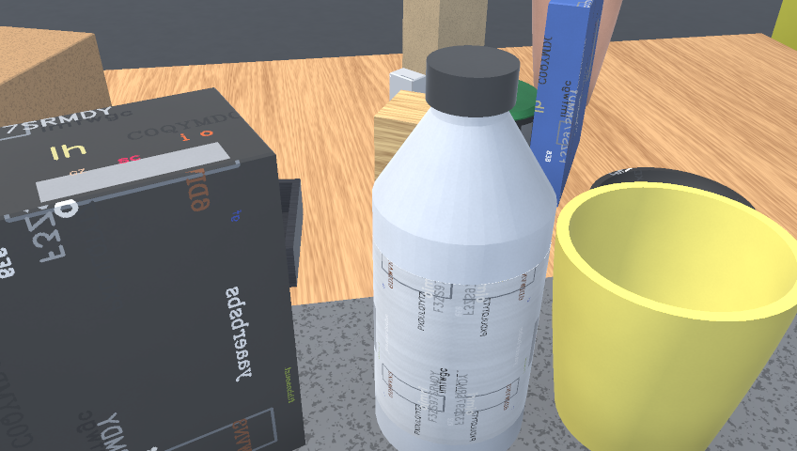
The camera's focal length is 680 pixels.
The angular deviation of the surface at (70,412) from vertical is 0 degrees.
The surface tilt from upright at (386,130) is 0 degrees.
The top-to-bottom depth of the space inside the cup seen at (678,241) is 3.3 inches.
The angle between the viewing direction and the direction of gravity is 57 degrees.
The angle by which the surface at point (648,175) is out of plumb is 29 degrees.
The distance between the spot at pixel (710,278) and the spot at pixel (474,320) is 5.0 inches.
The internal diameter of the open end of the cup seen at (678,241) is 3.2 inches.
